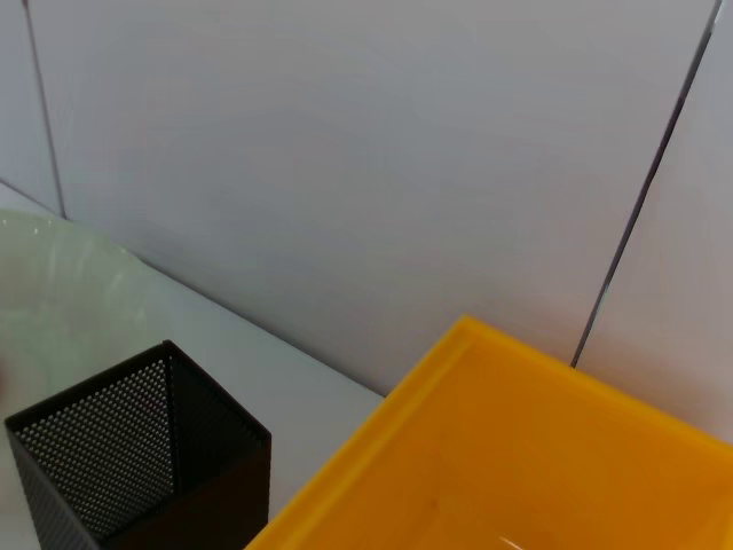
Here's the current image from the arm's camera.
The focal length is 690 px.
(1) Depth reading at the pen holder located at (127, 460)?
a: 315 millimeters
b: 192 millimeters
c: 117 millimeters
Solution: a: 315 millimeters
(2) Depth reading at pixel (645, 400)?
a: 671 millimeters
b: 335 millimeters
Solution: b: 335 millimeters
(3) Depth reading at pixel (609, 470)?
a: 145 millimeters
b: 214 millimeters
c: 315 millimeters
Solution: c: 315 millimeters
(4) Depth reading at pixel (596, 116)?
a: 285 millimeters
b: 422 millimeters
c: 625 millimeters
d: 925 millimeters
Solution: a: 285 millimeters
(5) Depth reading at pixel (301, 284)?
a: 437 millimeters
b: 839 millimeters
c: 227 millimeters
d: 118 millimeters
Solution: a: 437 millimeters
